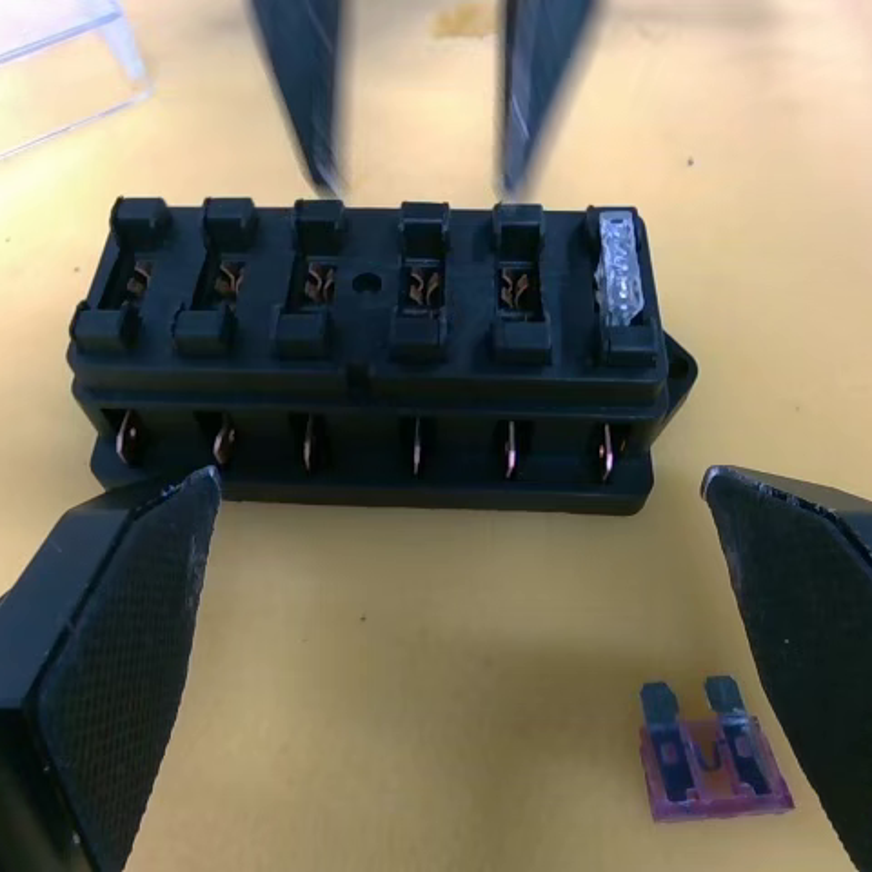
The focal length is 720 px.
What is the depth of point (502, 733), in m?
0.10
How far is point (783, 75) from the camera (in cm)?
17.9
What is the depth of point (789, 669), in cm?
7.9
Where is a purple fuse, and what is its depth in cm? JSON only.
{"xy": [714, 749], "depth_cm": 9.4}
